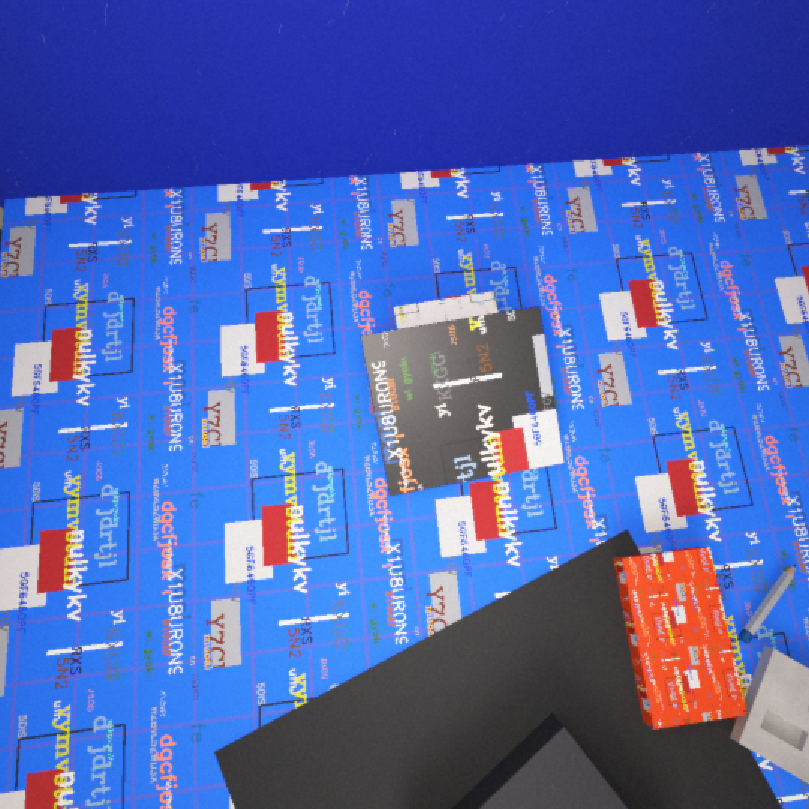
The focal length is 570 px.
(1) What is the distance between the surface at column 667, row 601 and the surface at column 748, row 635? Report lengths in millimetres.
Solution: 83 millimetres
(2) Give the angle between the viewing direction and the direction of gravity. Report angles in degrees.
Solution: 15 degrees
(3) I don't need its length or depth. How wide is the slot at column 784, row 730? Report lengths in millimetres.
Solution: 16 millimetres
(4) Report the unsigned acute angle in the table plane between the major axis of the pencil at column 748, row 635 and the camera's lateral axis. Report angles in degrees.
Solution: 47 degrees
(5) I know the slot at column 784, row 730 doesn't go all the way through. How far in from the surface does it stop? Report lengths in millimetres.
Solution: 8 millimetres
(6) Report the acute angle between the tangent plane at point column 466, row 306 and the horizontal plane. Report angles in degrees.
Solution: 0 degrees
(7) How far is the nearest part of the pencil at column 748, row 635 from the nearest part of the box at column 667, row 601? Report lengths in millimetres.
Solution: 18 millimetres
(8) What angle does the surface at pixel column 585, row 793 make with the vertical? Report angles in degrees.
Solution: 90 degrees
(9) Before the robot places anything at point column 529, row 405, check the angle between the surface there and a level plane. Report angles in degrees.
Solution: 19 degrees
